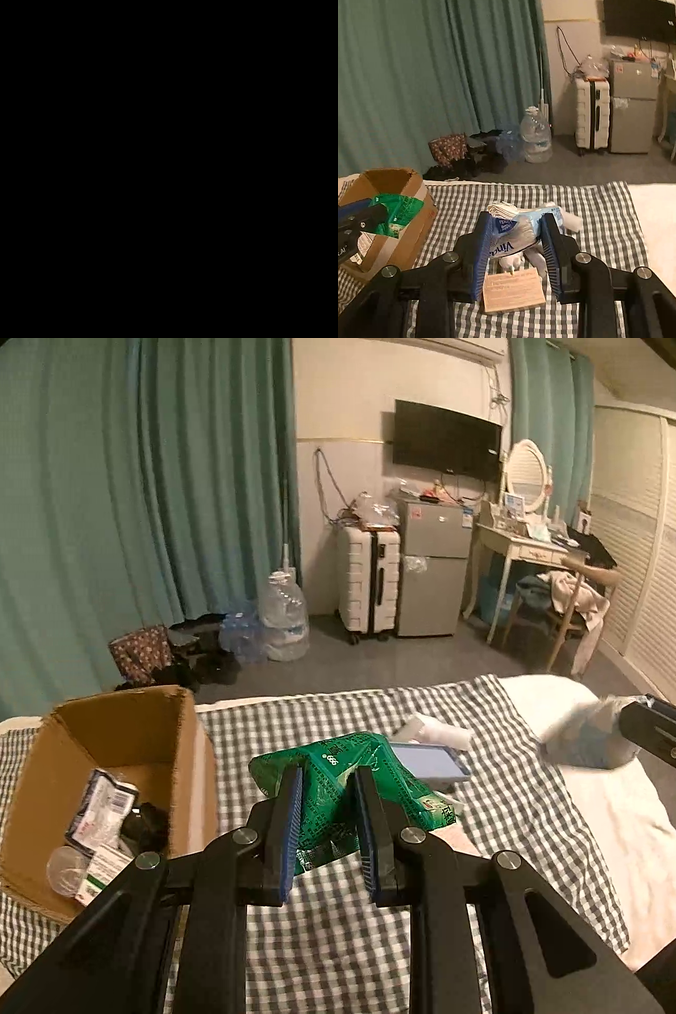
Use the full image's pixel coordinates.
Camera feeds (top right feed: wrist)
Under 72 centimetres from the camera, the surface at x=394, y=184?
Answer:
Yep
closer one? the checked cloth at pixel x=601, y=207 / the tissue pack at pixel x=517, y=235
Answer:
The tissue pack
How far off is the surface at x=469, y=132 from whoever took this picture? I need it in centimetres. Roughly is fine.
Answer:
223 centimetres
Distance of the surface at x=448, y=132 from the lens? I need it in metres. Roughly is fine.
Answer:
1.93 metres
